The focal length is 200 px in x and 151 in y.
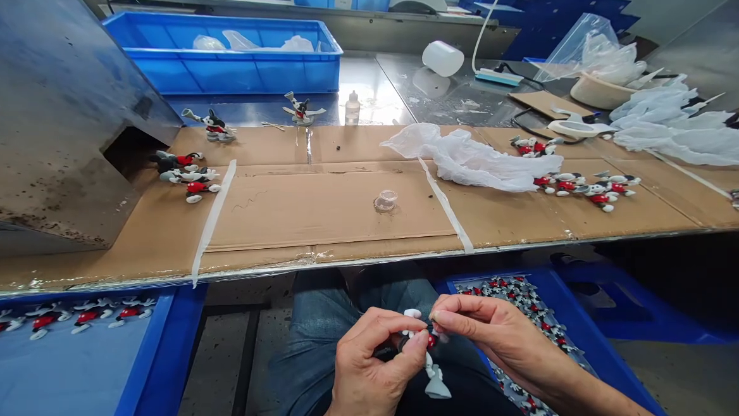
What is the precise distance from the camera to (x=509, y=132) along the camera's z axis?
577 millimetres

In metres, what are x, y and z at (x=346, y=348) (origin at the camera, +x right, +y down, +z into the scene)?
(-0.021, 0.162, 0.166)

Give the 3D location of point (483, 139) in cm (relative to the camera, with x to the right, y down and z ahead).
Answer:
(28.2, -22.8, 53.0)

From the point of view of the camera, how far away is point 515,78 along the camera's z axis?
2.610ft

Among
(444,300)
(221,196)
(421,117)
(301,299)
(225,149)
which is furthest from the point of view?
(421,117)

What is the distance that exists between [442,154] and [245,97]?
0.578m

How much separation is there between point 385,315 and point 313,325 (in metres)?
0.264

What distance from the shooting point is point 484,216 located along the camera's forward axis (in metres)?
0.361

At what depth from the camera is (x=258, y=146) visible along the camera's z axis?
0.401 metres

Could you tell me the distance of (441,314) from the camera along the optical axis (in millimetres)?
189

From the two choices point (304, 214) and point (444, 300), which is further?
point (304, 214)

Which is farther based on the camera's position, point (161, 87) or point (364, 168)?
point (161, 87)

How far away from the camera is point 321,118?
0.510 metres

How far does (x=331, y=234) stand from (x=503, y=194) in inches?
13.54

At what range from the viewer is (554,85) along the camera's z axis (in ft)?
2.913

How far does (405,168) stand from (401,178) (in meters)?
0.039

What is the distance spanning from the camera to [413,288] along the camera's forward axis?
1.528 feet

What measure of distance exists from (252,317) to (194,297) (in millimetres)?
435

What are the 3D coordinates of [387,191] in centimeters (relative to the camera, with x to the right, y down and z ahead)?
(2.6, -3.4, 31.2)

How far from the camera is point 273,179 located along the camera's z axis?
0.345 meters

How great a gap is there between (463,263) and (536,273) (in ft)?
0.809

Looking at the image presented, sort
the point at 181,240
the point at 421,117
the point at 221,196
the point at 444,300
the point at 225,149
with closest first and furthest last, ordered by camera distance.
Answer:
the point at 444,300, the point at 181,240, the point at 221,196, the point at 225,149, the point at 421,117

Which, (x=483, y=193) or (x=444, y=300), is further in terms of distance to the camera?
(x=483, y=193)
